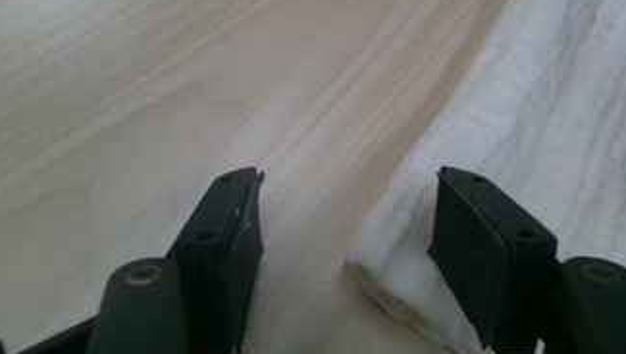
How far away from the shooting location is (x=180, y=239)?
0.07 metres

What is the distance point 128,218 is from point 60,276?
2.1cm

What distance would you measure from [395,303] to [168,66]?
0.10 meters

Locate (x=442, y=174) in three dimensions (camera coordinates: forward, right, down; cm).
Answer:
(9.6, 2.9, -0.1)

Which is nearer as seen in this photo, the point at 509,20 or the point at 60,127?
the point at 60,127

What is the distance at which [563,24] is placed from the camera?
16.4 centimetres

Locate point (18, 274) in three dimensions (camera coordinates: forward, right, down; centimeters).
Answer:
(10.1, -7.3, 2.4)

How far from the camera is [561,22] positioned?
163 mm

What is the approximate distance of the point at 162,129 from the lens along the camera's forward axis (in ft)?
0.41

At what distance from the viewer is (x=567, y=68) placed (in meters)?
0.16

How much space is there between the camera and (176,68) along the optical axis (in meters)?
0.13

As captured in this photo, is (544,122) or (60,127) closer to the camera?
(60,127)

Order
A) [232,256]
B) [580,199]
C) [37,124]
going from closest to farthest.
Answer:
[232,256]
[37,124]
[580,199]

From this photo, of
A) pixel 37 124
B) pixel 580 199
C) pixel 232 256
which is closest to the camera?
pixel 232 256

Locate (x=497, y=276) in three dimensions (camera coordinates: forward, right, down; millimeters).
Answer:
(72, 32, 17)

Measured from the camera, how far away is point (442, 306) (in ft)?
0.37

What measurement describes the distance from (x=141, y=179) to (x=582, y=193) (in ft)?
0.46

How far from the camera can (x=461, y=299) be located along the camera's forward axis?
3.40 inches

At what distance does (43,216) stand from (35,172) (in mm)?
13

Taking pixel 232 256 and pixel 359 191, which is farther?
pixel 359 191

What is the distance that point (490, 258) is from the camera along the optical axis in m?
0.07

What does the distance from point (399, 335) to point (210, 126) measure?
8.1 cm

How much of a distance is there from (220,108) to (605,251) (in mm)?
130
